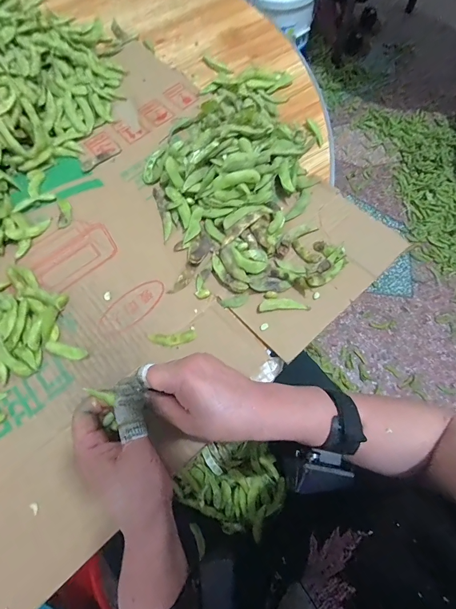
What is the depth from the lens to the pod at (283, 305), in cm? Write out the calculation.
Opposite edges: (257, 308), (309, 306)
Real size across the line of sight: about 6.3 cm
Size in the image = sqrt((309 - 257)^2 + (308 - 306)^2) = 52 px
Focal length: about 330 px
Distance = focal length * real size / size in the image = 330 * 6.3 / 52 = 40.0 cm
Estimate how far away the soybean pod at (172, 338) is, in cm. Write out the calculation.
Opposite edges: (150, 341), (195, 333)
Real size across the line of sight: about 5.5 cm
Size in the image = sqrt((195 - 150)^2 + (341 - 333)^2) = 46 px
Distance = focal length * real size / size in the image = 330 * 5.5 / 46 = 39.5 cm
